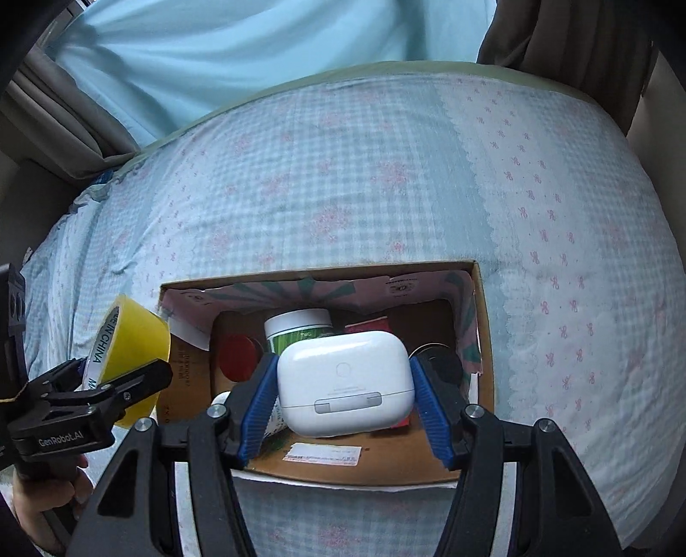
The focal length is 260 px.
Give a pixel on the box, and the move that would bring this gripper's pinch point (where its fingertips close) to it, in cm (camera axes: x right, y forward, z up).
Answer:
(482,343), offset (9.9, 3.9, 0.1)

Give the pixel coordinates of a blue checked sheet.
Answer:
(343, 172)

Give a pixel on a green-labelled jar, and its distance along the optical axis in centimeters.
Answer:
[300,328], 23.3 centimeters

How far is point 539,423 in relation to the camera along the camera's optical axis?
62 millimetres

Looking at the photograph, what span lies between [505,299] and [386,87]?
41.4 cm

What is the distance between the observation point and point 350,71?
0.411m

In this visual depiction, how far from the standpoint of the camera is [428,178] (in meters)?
0.310

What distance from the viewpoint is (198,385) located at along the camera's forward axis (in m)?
0.275

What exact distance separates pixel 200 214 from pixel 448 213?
385 mm

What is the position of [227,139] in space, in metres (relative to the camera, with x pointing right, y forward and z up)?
(-0.236, 0.430, 0.314)

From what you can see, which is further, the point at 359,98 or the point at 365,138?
the point at 359,98

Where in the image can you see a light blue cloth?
(257, 52)

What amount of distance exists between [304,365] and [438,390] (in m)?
0.054

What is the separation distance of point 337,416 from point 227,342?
21.6 cm

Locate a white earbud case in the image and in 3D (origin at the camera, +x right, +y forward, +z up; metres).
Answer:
(343,381), at (0.000, 0.102, -0.036)

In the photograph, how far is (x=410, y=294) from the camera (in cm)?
24.3

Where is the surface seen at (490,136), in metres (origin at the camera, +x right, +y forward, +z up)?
(0.226, 0.304, 0.241)

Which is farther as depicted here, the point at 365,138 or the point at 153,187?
the point at 153,187

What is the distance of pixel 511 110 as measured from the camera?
30.5cm

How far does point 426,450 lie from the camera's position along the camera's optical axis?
192 mm

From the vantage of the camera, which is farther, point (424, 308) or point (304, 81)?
point (304, 81)

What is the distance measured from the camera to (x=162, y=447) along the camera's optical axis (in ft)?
0.190
